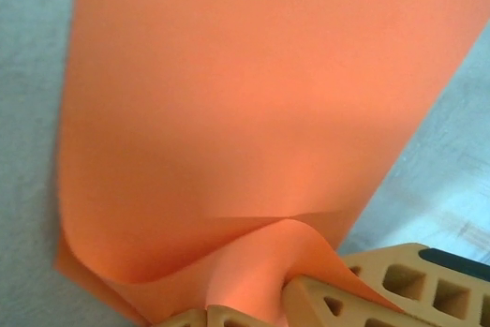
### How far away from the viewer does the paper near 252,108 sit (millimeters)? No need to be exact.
approx. 68 mm

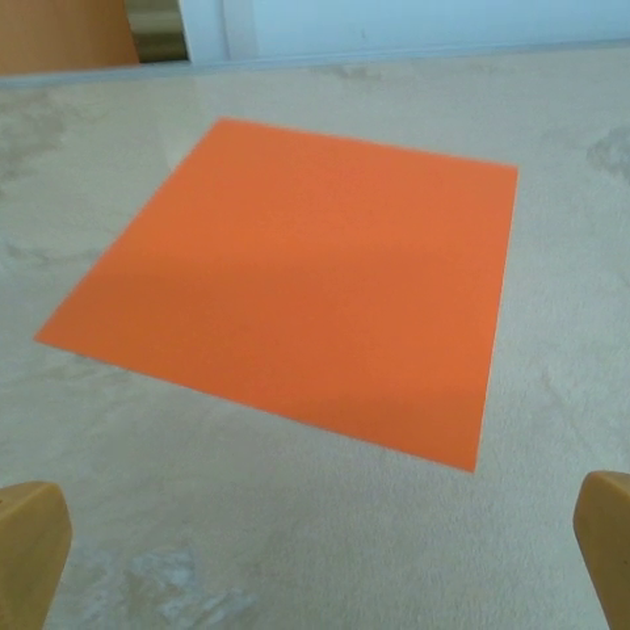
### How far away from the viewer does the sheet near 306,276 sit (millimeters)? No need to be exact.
approx. 250 mm

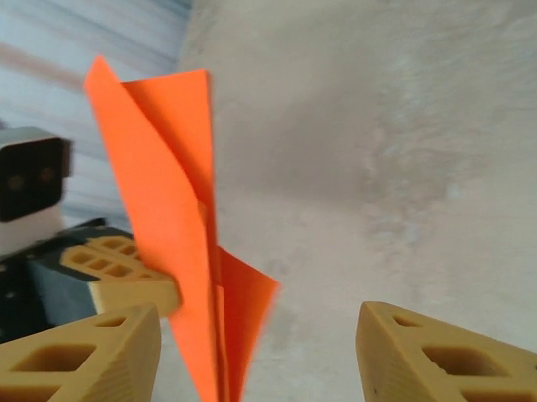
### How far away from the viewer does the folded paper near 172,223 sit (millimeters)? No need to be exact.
approx. 186 mm

